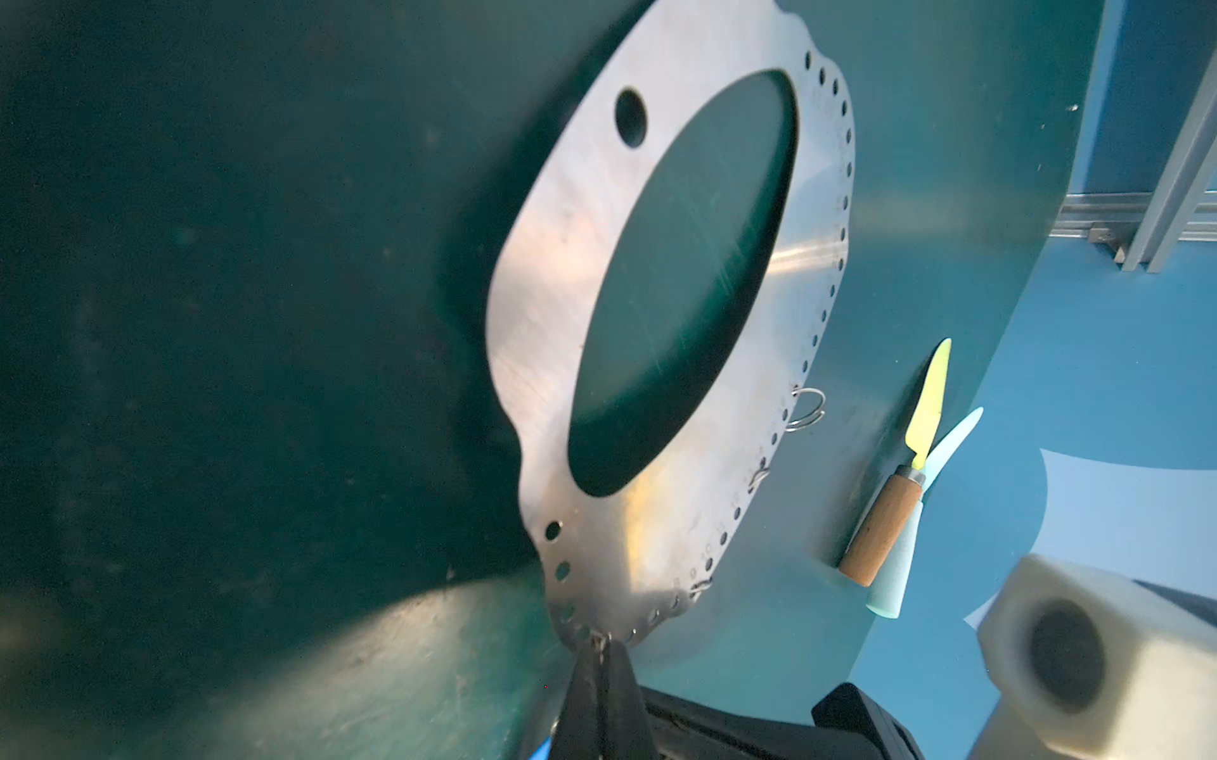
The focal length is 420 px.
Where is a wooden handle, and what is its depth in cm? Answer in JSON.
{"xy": [881, 529], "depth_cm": 30.1}
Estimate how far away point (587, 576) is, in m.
0.114
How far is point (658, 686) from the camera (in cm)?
17.7
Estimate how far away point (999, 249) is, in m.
0.339
